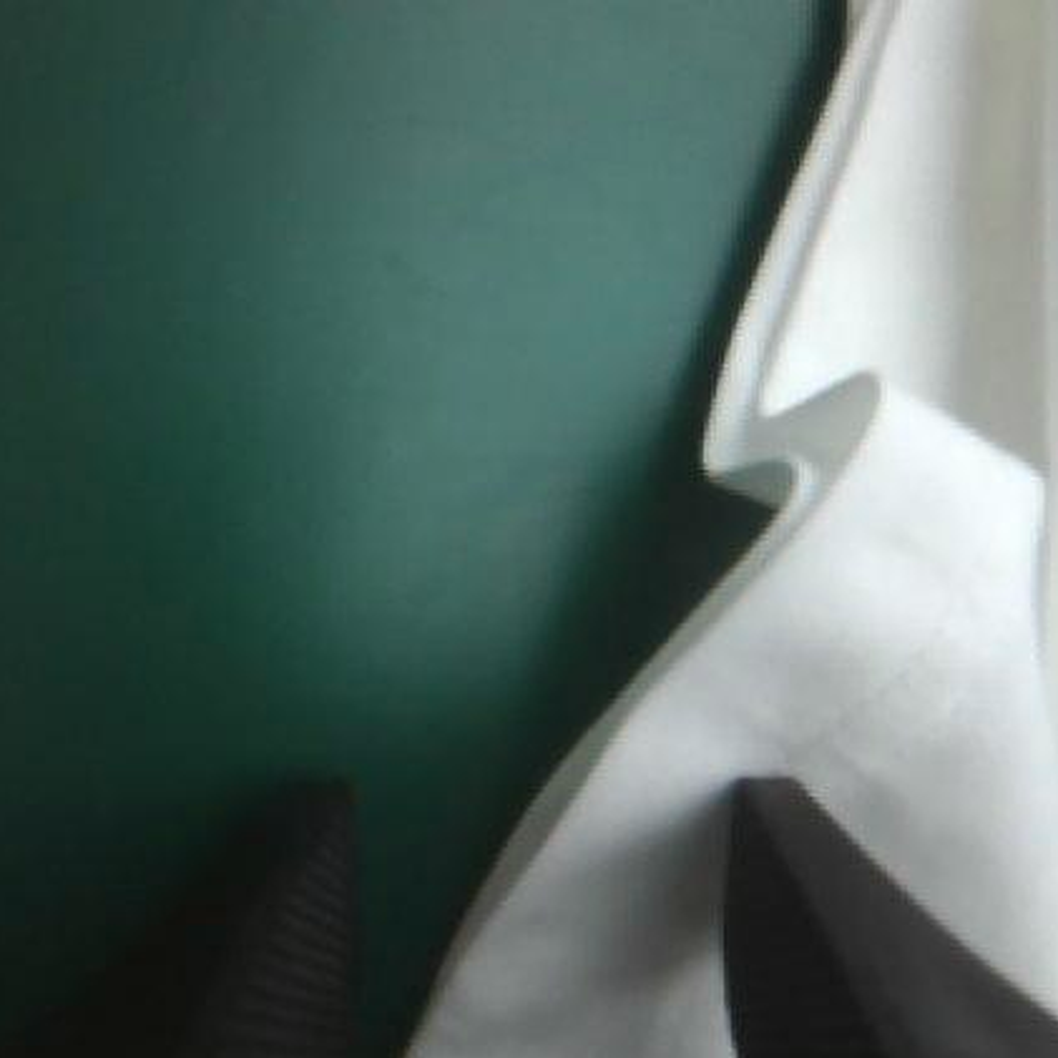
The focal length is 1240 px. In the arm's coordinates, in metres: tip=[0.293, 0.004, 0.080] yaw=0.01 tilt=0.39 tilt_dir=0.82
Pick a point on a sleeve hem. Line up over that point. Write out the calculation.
Sleeve hem: at (596, 1008)
Where the gripper would land: (554, 867)
Gap right in the image ≈ 0.004 m
Gap up in the image ≈ -0.015 m
Image right, in the arm's axes = (cos(yaw), sin(yaw)) = (cos(0.01), sin(0.01)) = (1.000, 0.010)
Image up, in the arm's axes = (-sin(yaw), cos(yaw)) = (-0.010, 1.000)
Move = gap right · image right + gap up · image up = 0.004 · (1.000, 0.010) + (-0.015) · (-0.010, 1.000) = (0.004, -0.015) m
New position = tip + move = (0.293, 0.004) + (0.004, -0.015) = (0.297, -0.011) m
Length of the move = √(0.004² + (-0.015)²) = 0.016 m
Already lined up (within 0.02 m)? 0.016 < 0.02, so yes
